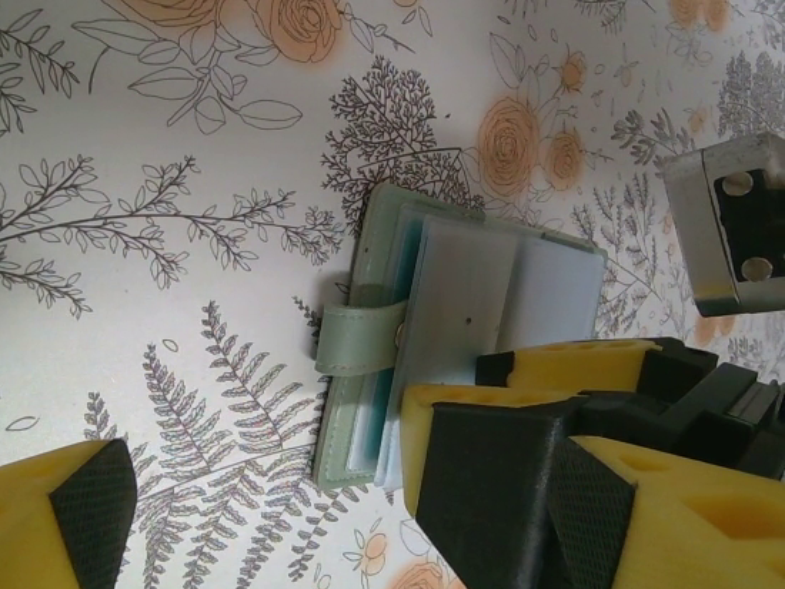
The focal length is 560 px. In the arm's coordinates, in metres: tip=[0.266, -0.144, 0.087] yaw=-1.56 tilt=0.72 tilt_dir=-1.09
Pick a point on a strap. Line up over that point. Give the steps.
Strap: pixel (358, 337)
Going straight down, the gripper lands at: (174, 357)
Offset right in the image ≈ 0.056 m
Offset up in the image ≈ -0.003 m
Image right, in the arm's axes = (cos(yaw), sin(yaw)) = (cos(-1.56), sin(-1.56)) = (0.011, -1.000)
Image up, in the arm's axes = (-sin(yaw), cos(yaw)) = (1.000, 0.011)
Move = offset right × image right + offset up × image up = 0.056 × (0.011, -1.000) + (-0.003) × (1.000, 0.011) = (-0.002, -0.056) m
Target = tip + move = (0.266, -0.144) + (-0.002, -0.056) = (0.264, -0.200) m
Distance to move = √((-0.002)² + (-0.056)²) = 0.056 m
Lined up before the move (within 0.02 m)? 0.056 ≥ 0.02, so no
